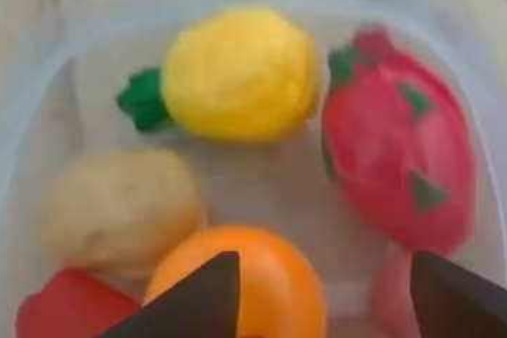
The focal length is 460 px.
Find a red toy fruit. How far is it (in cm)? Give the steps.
Location: (398, 143)
Endpoints: (398, 49), (398, 241)
Size in pixels = 241 − 49 = 192 px
Physical size ≈ 6.4 cm
Depth = focal length × physical size ÷ size in pixels = 460 × 6.4 ÷ 192 = 15.3 cm
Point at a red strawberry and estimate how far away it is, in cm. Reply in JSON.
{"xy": [79, 307], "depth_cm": 13.8}
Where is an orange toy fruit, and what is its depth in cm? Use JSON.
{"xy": [284, 303], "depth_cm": 12.1}
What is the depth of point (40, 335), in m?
0.14
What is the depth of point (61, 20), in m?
0.22
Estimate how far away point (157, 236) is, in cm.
14.6
